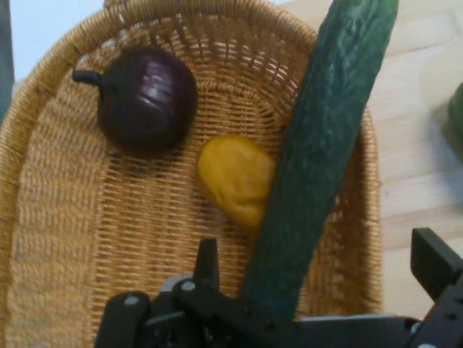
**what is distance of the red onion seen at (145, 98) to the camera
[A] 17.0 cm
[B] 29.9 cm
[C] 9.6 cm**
B

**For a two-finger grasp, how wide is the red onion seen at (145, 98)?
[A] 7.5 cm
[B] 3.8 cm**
A

